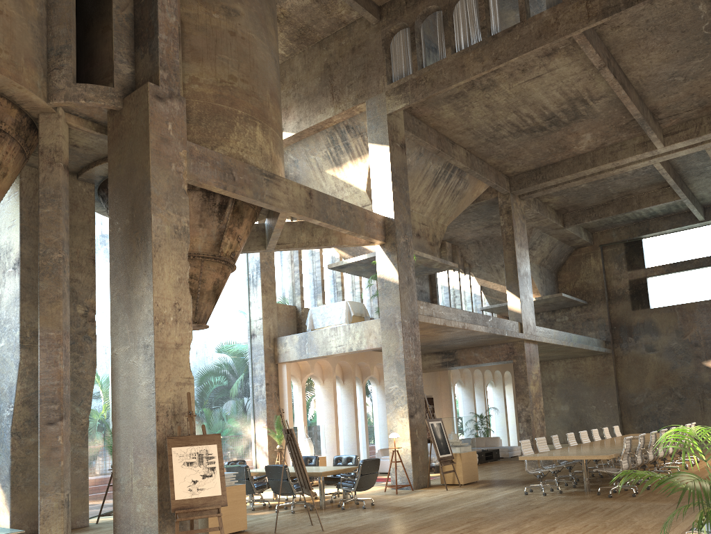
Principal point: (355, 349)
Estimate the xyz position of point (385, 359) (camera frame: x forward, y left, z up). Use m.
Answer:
(14.18, -0.70, -0.22)

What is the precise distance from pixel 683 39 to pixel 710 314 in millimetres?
14705

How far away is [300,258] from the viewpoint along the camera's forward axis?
18.2 metres

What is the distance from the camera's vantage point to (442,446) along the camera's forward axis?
13.6 metres

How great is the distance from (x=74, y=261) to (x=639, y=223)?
77.1 ft

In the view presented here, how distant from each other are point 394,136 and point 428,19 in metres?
5.39

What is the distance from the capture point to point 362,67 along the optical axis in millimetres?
15096

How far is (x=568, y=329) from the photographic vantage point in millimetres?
28078

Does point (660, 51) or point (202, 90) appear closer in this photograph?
point (202, 90)

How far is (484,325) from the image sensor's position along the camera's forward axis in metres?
17.9

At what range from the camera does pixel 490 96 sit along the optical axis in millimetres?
15117

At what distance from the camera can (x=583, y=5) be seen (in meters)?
11.7

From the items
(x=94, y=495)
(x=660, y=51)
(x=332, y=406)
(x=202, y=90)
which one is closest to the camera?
(x=202, y=90)

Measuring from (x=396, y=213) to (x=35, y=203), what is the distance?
7.54 metres

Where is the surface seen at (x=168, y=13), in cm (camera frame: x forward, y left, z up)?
(897, 275, 493)

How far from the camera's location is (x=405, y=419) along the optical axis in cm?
1376

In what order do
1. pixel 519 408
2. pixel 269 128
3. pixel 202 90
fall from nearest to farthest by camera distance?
pixel 202 90
pixel 269 128
pixel 519 408

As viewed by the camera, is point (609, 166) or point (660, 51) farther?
point (609, 166)

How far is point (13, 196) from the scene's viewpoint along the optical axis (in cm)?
1062

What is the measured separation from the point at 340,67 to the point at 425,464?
10.1 m

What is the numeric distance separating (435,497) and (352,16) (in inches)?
462

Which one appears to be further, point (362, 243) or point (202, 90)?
point (362, 243)

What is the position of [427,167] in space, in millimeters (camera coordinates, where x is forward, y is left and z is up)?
(17868, -2104, 5334)
